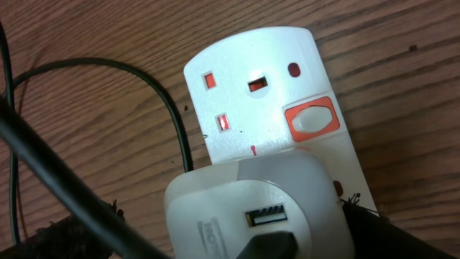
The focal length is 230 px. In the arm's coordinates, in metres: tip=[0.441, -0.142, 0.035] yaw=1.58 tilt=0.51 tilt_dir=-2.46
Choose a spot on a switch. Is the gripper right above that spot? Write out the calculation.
Switch: pixel (312, 119)
Where the gripper would land: (227, 214)
Offset right in the image ≈ 0.031 m
Offset up in the image ≈ 0.039 m
Image right, in the arm's axes = (cos(yaw), sin(yaw)) = (cos(1.58), sin(1.58)) = (-0.009, 1.000)
Image up, in the arm's axes = (-sin(yaw), cos(yaw)) = (-1.000, -0.009)
Move = offset right × image right + offset up × image up = 0.031 × (-0.009, 1.000) + 0.039 × (-1.000, -0.009) = (-0.039, 0.031) m
New position = tip + move = (0.441, -0.142) + (-0.039, 0.031) = (0.402, -0.111) m
Distance to move = √((-0.039)² + 0.031²) = 0.050 m
Lined up (within 0.02 m)? 0.050 ≥ 0.02, so no
